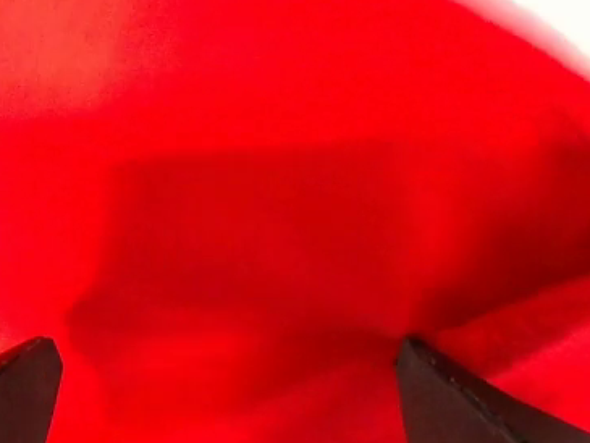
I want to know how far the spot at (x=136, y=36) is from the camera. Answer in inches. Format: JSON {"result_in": 4.5}
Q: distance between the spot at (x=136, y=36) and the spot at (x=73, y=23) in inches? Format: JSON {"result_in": 0.5}
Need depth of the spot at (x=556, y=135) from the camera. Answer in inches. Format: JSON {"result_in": 4.8}
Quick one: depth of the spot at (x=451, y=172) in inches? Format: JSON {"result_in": 4.9}
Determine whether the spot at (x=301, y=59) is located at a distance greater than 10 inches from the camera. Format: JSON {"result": false}
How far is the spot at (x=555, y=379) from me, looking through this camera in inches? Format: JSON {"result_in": 5.3}
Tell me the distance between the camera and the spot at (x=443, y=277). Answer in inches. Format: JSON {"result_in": 5.1}
